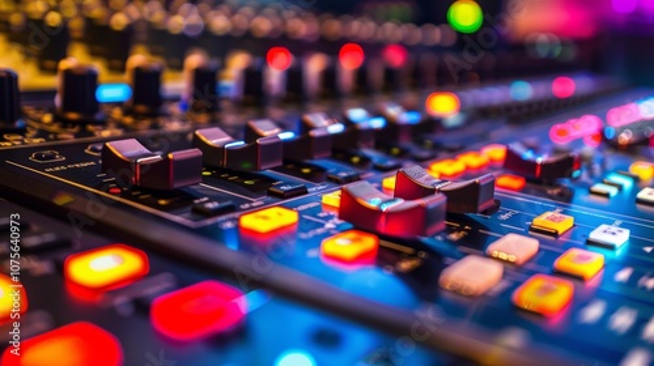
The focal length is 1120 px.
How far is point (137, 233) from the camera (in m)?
0.202
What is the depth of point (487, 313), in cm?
17.8
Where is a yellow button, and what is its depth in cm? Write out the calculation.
Pixel: (106, 267)
Endpoints: (64, 272), (147, 262)
Span in pixels = sqrt((147 - 64)^2 + (272 - 262)^2) = 84 px
Actual span ≈ 1.4 cm
Depth = focal length * actual span / span in pixels = 1120 * 1.4 / 84 = 18.7 cm
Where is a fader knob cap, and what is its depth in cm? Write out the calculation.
Pixel: (76, 92)
Endpoints: (73, 59), (80, 120)
Span in pixels = sqrt((80 - 73)^2 + (120 - 59)^2) = 61 px
Actual span ≈ 1.6 cm
Depth = focal length * actual span / span in pixels = 1120 * 1.6 / 61 = 29.4 cm
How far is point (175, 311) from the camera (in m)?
0.172
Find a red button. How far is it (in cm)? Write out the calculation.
Pixel: (198, 311)
Endpoints: (152, 319), (243, 302)
Span in pixels = sqrt((243 - 152)^2 + (319 - 302)^2) = 93 px
Actual span ≈ 1.4 cm
Depth = focal length * actual span / span in pixels = 1120 * 1.4 / 93 = 16.9 cm
